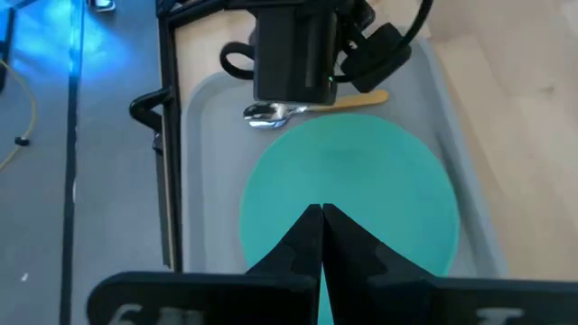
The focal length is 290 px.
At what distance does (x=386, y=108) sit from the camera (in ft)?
1.24

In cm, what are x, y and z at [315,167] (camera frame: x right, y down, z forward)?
(3.1, 0.3, 37.8)

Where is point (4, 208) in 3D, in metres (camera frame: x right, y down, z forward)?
(-1.735, 0.263, 1.749)

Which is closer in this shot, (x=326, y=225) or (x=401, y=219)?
(x=326, y=225)

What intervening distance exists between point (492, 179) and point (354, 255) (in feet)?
1.08

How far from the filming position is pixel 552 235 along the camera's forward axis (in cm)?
29.3

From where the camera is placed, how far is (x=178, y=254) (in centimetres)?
38.6

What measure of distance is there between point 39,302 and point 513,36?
2131 mm

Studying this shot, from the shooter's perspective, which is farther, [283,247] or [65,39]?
[65,39]

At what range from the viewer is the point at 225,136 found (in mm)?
434

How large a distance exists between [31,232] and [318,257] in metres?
2.19

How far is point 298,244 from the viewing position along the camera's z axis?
0.07 metres

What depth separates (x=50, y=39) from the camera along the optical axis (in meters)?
2.11

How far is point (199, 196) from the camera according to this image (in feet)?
1.34

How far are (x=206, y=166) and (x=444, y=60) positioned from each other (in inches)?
13.97

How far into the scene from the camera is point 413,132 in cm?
35.9

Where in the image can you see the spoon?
[311,105]

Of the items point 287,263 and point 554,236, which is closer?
point 287,263
